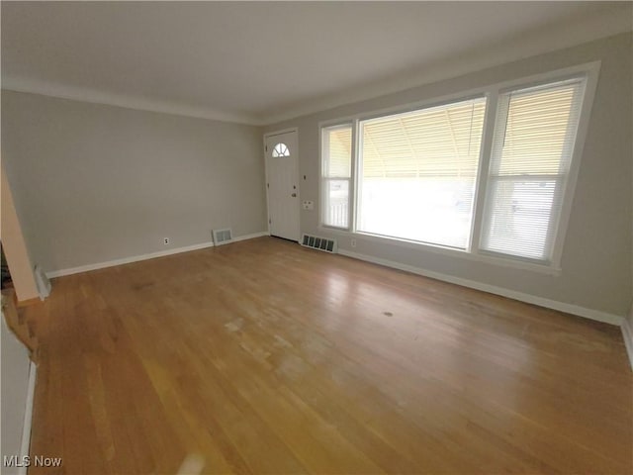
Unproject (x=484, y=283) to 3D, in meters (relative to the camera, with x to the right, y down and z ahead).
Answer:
(1.85, 0.51, 2.76)

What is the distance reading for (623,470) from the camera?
1.10 metres

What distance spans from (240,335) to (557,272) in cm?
290

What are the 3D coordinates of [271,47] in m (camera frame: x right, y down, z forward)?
(-0.41, -1.72, 2.28)

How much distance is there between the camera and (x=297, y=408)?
1.40 metres

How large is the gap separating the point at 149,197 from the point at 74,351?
2.62 meters

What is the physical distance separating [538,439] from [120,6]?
3.54 m

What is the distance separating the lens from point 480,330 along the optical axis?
209 cm

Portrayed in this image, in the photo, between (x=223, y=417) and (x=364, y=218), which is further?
(x=364, y=218)

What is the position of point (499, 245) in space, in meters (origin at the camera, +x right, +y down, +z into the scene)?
(1.93, 0.09, 2.62)

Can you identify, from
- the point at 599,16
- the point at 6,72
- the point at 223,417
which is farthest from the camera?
the point at 6,72

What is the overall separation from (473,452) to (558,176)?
2336 mm

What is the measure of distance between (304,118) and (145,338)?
3774 mm

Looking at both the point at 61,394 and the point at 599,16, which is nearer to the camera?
the point at 61,394

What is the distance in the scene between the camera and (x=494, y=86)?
2404mm

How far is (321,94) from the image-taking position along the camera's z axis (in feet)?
11.9

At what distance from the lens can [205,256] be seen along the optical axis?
407 cm

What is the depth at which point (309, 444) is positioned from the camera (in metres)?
1.21

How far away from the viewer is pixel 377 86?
3182mm

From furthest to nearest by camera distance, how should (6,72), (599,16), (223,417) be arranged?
(6,72) > (599,16) > (223,417)

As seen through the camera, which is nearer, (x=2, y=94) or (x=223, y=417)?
(x=223, y=417)

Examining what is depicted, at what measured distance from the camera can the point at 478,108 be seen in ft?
8.46

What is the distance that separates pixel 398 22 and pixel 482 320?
8.39 feet
